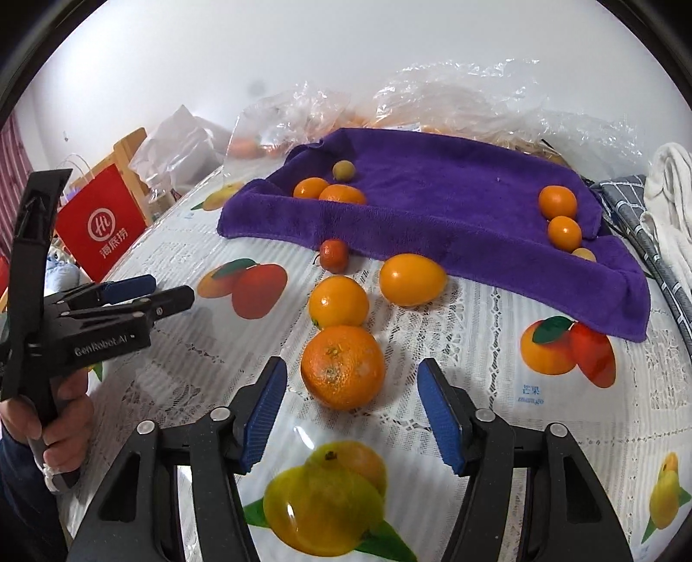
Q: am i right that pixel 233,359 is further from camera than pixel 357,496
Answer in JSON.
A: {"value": true}
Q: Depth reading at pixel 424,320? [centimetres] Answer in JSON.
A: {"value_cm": 15.8}
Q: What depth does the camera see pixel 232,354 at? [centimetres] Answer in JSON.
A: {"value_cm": 15.4}
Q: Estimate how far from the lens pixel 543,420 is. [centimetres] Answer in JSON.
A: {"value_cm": 10.4}
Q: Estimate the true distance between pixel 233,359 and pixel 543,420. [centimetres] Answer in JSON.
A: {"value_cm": 18.6}
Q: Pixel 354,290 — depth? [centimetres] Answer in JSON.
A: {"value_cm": 14.5}
